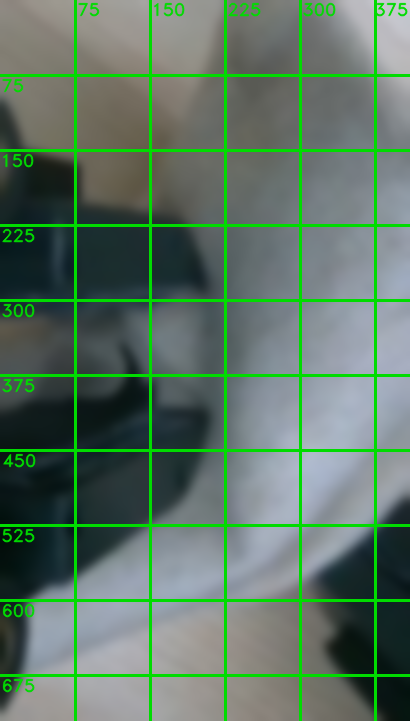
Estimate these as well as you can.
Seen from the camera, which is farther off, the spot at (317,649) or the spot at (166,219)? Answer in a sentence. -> The spot at (317,649) is the farther one.
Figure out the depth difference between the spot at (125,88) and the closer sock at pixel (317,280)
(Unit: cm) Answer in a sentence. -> The gap is 4.6 cm.
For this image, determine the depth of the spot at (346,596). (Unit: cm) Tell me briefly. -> 13.2 cm.
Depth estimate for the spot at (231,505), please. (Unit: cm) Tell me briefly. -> 9.0 cm from the camera.
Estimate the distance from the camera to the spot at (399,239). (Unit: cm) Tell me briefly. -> About 8.1 cm.
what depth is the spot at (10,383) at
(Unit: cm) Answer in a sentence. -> I'd say 9.6 cm.
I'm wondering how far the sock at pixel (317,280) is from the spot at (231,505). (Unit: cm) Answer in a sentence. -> They're about 2.4 cm apart.
